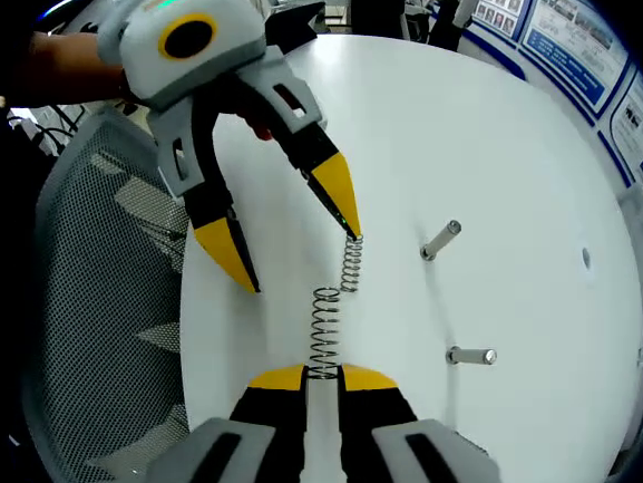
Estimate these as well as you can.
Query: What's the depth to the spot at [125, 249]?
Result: 7.0 inches.
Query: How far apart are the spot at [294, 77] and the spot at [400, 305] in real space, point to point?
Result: 7.4 inches.
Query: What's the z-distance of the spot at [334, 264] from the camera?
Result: 8.1 inches.
